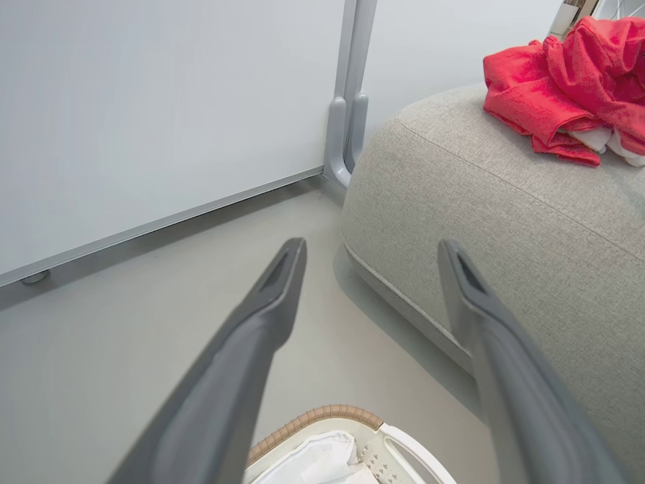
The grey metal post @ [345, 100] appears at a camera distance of 68.4 centimetres.
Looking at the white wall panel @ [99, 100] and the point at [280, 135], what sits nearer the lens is the white wall panel @ [99, 100].
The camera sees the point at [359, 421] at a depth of 31.4 centimetres.
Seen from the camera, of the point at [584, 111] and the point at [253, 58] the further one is the point at [253, 58].
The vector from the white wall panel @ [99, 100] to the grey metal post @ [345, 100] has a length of 43.6 centimetres.
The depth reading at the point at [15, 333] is 49.9 centimetres.
